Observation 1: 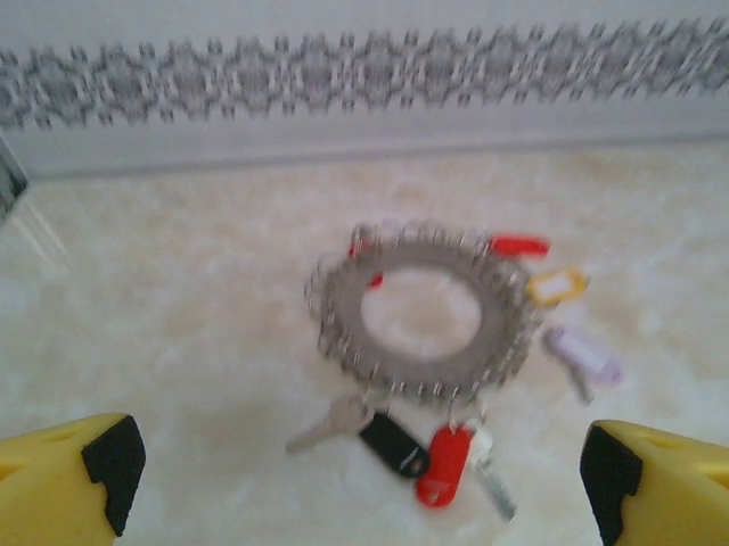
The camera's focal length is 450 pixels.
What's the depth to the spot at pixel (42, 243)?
14.8 inches

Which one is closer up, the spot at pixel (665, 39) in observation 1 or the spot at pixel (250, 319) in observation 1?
the spot at pixel (250, 319) in observation 1

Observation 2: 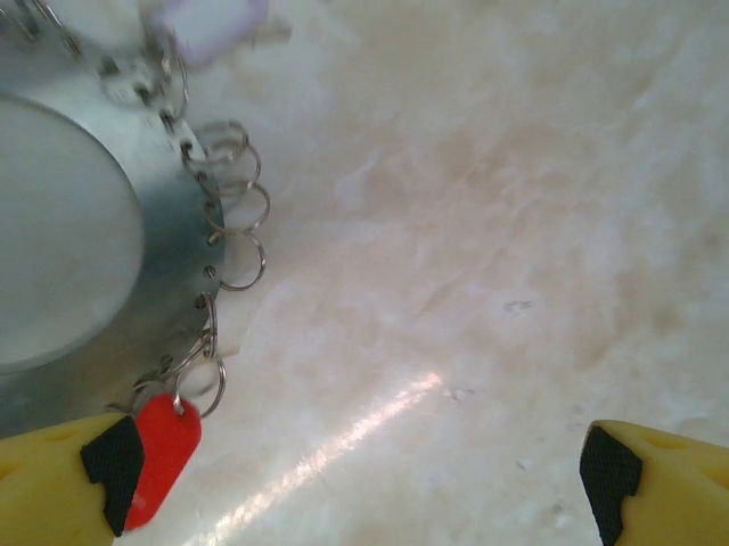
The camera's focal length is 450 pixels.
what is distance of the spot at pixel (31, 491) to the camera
2.6 inches

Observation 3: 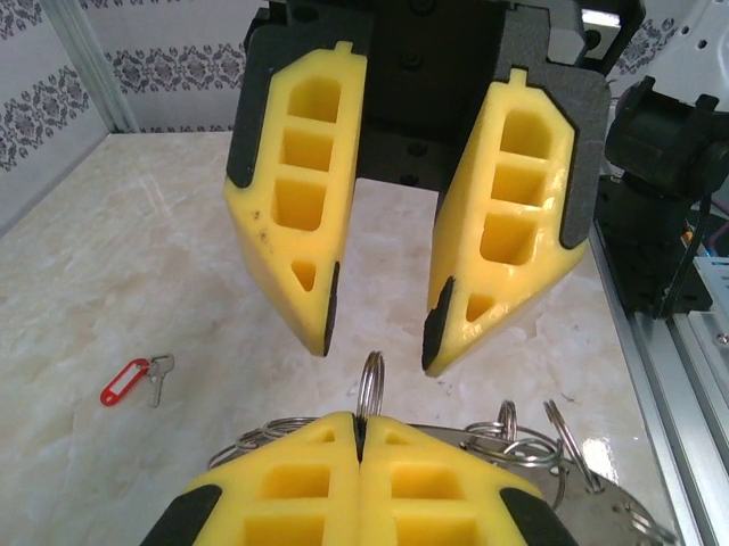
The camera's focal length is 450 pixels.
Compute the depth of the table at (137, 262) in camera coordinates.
19.9 inches

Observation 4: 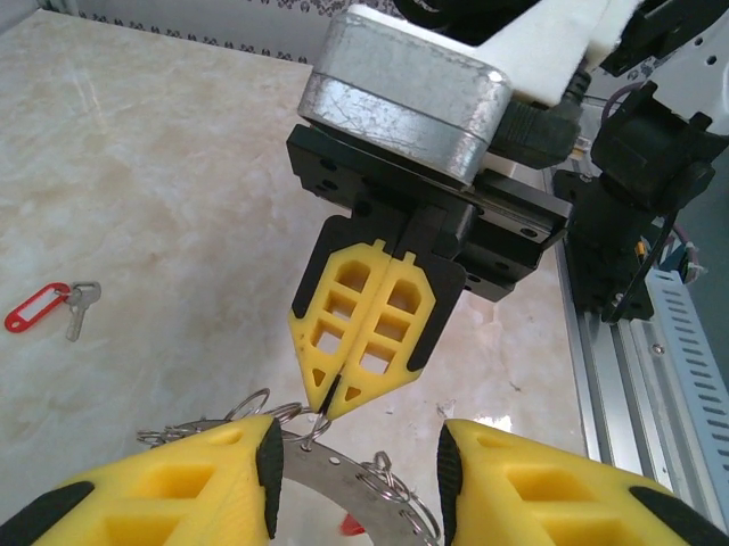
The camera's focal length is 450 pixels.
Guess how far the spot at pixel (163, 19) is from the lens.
26.9 inches

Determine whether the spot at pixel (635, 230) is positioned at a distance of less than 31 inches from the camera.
yes

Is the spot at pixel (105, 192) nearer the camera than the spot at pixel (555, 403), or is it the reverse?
the spot at pixel (555, 403)

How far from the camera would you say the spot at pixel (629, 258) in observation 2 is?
10.1 inches

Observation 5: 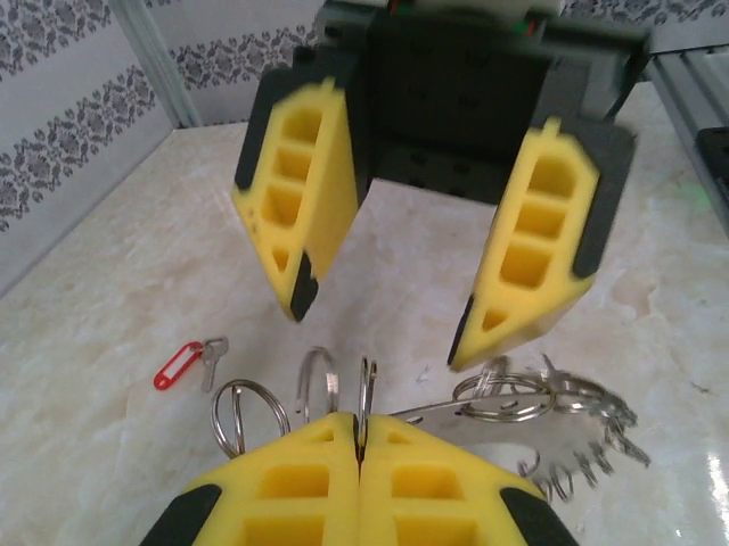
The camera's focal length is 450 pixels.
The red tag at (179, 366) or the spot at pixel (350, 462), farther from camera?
the red tag at (179, 366)

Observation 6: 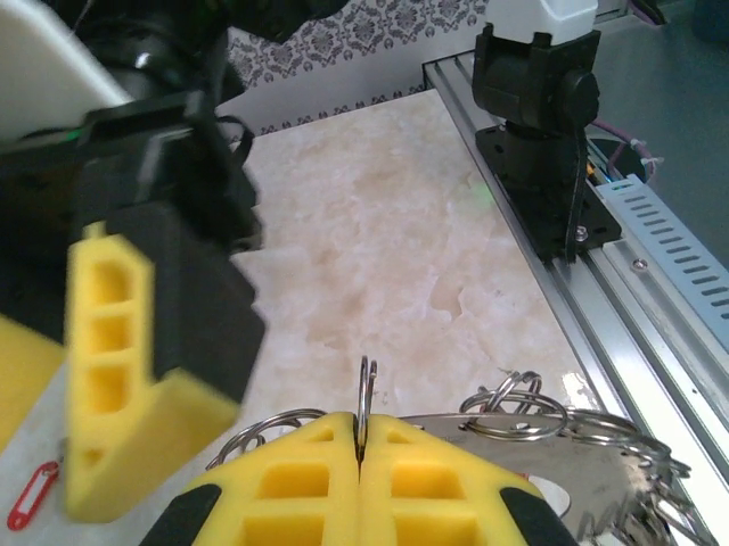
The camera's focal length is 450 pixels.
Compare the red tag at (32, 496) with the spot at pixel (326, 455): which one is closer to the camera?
the spot at pixel (326, 455)

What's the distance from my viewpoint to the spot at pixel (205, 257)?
4.3 inches

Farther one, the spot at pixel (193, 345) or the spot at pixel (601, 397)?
the spot at pixel (601, 397)

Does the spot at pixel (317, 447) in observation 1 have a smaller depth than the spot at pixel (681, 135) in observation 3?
yes

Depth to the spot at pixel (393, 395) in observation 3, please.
14.0 inches

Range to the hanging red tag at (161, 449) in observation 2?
5.6 inches

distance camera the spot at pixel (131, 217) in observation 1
15.6 inches

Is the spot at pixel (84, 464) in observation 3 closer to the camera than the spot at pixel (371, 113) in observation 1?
yes

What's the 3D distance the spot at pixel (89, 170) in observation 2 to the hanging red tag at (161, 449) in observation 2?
3.7 inches

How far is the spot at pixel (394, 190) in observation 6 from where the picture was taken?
18.9 inches

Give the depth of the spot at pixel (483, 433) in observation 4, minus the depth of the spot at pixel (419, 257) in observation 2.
-4.6 inches

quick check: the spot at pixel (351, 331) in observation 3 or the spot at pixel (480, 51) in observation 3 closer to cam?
the spot at pixel (480, 51) in observation 3

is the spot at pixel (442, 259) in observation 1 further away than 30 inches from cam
no

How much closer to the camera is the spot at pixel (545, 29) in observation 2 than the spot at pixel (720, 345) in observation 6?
2.6 inches

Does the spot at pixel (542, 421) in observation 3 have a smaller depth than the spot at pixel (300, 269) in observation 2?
no

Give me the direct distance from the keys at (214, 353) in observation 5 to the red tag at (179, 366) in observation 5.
1.2 inches

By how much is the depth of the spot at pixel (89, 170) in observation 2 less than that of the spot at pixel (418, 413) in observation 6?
6.5 inches

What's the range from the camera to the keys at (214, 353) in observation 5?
14.6 inches

